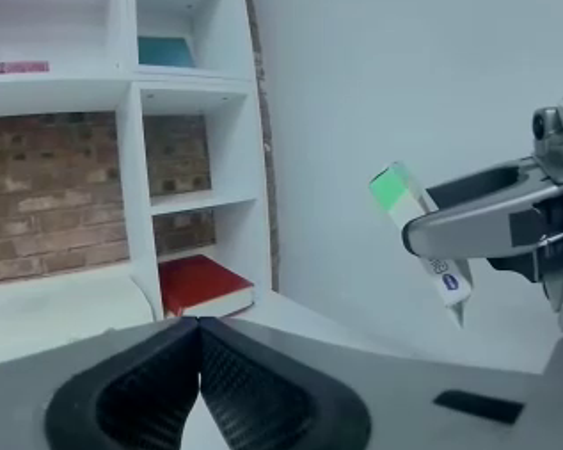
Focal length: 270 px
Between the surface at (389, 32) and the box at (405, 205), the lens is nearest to the box at (405, 205).
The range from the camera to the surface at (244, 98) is 58cm.
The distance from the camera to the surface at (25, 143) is 46cm.
